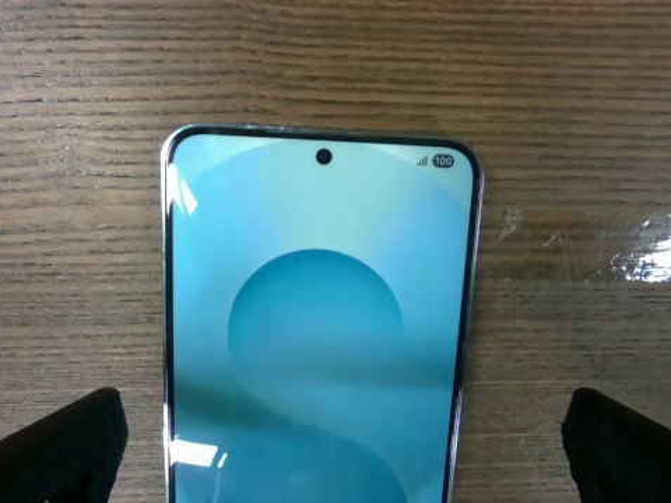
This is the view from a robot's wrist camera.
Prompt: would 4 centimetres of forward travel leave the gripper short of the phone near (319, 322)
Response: Nope

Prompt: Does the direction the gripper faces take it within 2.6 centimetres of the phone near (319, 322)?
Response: Yep

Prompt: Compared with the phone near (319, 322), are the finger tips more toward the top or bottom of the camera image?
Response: Bottom

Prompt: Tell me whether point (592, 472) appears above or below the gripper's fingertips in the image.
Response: Below

